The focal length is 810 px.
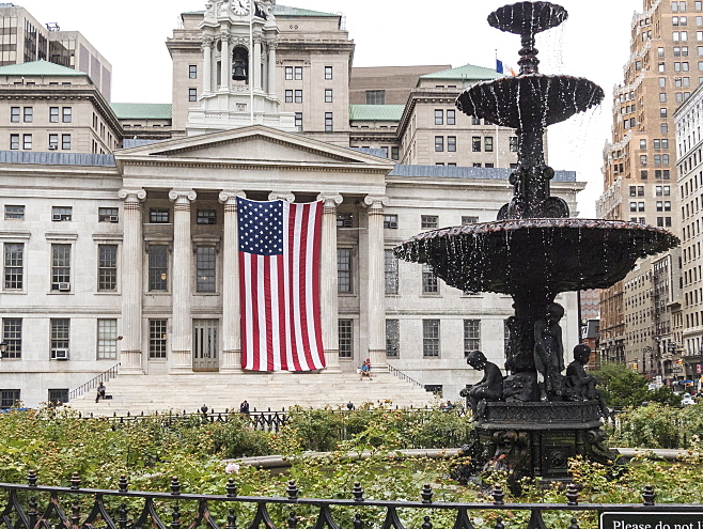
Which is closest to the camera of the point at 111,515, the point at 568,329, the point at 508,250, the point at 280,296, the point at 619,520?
the point at 619,520

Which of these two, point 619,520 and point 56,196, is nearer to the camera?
point 619,520

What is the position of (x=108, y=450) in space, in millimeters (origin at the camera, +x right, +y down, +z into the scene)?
(-3048, 2333, 10046)

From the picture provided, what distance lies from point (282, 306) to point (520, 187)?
3500cm

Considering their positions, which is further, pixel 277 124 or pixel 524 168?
pixel 277 124

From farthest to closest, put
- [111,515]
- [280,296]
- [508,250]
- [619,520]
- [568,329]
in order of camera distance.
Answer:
1. [568,329]
2. [280,296]
3. [508,250]
4. [111,515]
5. [619,520]

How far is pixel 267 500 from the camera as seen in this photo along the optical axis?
186 inches

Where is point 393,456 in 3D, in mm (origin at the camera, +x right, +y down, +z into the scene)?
(457, 2083, 8637)

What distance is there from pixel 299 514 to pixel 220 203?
52110 mm

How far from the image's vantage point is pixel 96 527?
6686mm

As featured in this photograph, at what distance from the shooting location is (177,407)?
4514 centimetres

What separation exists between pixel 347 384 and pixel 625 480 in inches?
1637

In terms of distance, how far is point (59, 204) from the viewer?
5621 cm

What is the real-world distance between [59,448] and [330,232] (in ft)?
150

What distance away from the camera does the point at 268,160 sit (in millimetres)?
54867

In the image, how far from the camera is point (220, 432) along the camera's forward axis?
19.8 metres

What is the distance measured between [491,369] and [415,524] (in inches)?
297

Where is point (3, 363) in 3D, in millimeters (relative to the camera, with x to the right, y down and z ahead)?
(-23220, 6651, 53875)

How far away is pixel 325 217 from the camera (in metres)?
55.1

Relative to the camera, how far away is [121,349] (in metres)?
52.5

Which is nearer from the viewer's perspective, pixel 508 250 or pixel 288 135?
pixel 508 250

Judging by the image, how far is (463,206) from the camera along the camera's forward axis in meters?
60.0

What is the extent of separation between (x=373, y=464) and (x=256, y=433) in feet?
42.6
